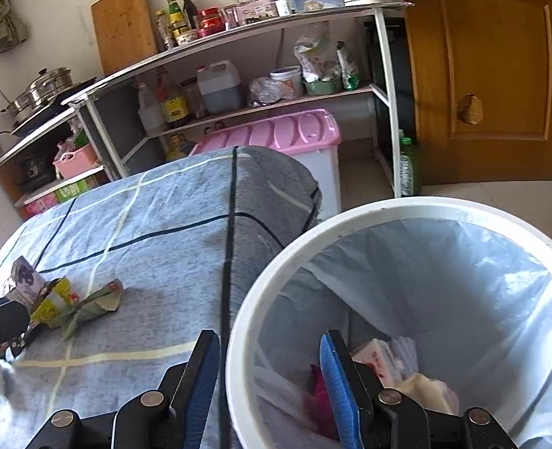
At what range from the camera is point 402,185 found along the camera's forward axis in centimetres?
108.1

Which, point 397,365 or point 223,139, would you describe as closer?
point 397,365

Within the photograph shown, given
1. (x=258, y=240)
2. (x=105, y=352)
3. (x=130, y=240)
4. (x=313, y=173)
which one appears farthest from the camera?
(x=313, y=173)

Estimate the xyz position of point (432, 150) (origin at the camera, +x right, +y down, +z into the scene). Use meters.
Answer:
(0.598, -0.299, 1.058)

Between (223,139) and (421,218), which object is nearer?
(421,218)

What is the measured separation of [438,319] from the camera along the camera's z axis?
248 mm

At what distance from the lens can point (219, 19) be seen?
102.3 centimetres

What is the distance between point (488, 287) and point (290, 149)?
0.768 metres

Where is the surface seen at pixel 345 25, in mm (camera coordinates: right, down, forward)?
(289, -833, 1067)

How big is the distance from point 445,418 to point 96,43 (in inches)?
66.39

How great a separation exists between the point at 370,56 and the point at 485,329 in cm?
116.3

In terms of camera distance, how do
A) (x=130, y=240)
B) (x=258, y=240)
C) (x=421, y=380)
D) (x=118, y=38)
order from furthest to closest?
1. (x=118, y=38)
2. (x=130, y=240)
3. (x=258, y=240)
4. (x=421, y=380)

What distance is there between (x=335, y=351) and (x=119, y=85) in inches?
54.69

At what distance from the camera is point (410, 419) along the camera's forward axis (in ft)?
0.200

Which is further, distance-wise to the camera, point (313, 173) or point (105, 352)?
point (313, 173)

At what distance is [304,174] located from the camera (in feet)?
1.700

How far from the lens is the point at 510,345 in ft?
0.584

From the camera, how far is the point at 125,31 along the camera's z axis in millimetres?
1064

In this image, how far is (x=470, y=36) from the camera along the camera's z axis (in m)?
0.768

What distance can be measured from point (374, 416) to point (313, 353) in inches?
6.90

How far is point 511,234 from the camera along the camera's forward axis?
0.186 meters

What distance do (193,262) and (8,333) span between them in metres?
0.173

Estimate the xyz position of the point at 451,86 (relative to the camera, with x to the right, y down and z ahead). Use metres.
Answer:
(0.625, -0.516, 0.902)
